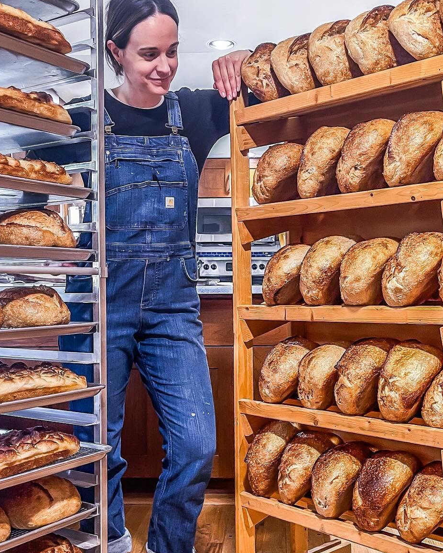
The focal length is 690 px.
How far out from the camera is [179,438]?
2047 millimetres

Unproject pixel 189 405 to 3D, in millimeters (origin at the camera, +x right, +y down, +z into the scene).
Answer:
(-97, 391, 2062)

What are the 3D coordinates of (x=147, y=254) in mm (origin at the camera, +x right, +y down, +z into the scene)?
(-219, -65, 2071)

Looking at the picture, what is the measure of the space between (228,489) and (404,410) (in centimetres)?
183

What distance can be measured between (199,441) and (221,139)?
171 inches

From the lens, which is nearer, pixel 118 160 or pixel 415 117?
pixel 415 117

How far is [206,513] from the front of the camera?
303 cm

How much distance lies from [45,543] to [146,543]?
711 millimetres

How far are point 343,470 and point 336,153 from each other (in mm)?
817

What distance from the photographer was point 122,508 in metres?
2.10

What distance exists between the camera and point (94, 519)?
1806 millimetres

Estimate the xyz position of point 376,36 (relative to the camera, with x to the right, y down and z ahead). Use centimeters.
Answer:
(36, -56, 165)

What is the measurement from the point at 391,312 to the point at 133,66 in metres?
1.11

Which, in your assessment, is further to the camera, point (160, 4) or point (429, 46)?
point (160, 4)

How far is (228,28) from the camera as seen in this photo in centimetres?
433

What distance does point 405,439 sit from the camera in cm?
155

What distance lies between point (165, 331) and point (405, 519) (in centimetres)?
89

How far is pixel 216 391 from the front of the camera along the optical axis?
314 centimetres

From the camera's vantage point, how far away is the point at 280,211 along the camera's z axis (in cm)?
185

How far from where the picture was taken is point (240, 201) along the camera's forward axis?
199 centimetres

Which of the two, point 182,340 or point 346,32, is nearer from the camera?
point 346,32
